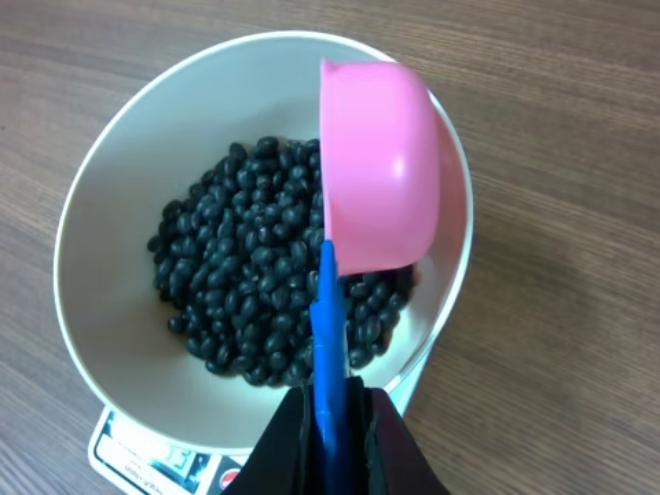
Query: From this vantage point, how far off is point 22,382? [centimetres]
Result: about 29.4 centimetres
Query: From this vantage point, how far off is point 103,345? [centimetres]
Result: about 18.1 centimetres
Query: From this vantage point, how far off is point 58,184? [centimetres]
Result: about 33.7 centimetres
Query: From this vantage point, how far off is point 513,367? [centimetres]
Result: about 22.1 centimetres
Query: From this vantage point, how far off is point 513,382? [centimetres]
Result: about 21.9 centimetres
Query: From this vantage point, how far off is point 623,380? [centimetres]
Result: about 20.7 centimetres
